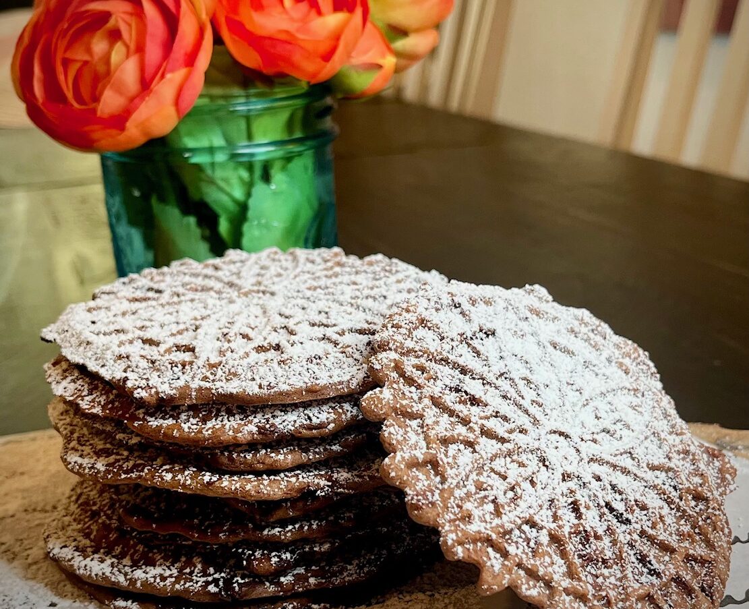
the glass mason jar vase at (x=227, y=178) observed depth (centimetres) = 45
